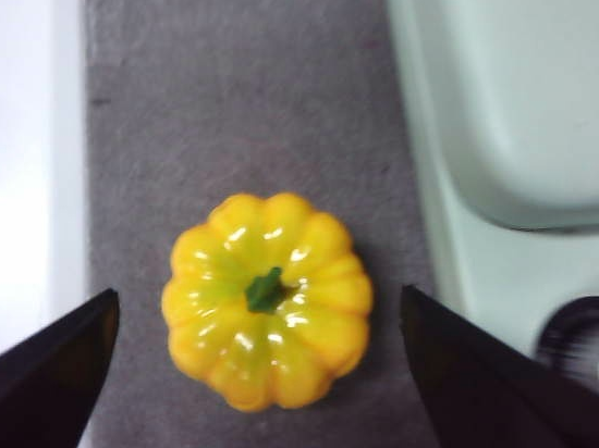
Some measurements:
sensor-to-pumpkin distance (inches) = 6.5
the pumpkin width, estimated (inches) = 2.9
